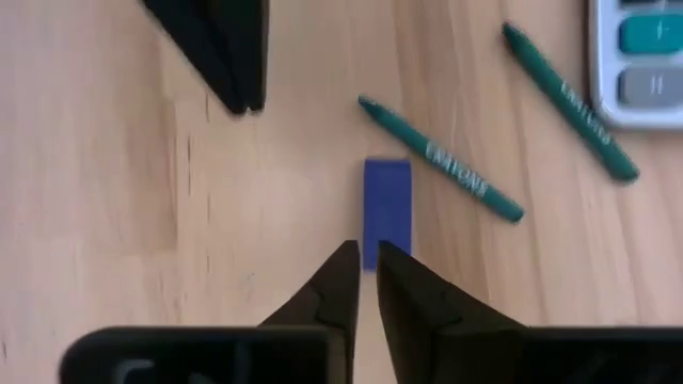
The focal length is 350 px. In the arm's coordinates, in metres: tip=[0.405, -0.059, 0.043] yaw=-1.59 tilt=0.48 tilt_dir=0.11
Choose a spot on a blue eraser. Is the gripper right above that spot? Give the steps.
Blue eraser: pixel (387, 195)
Where the gripper would land: (370, 249)
Offset right in the image ~ 0.008 m
Offset up in the image ~ 0.023 m
Image right, in the arm's axes = (cos(yaw), sin(yaw)) = (cos(-1.59), sin(-1.59)) = (-0.019, -1.000)
Image up, in the arm's axes = (-sin(yaw), cos(yaw)) = (1.000, -0.019)
Move = offset right * image right + offset up * image up = 0.008 * (-0.019, -1.000) + 0.023 * (1.000, -0.019) = (0.023, -0.008) m
Target = tip + move = (0.405, -0.059) + (0.023, -0.008) = (0.428, -0.067) m
Length of the move = sqrt(0.023**2 + (-0.008)**2) = 0.024 m
Lined up (within 0.02 m)? 0.024 >= 0.02, so no
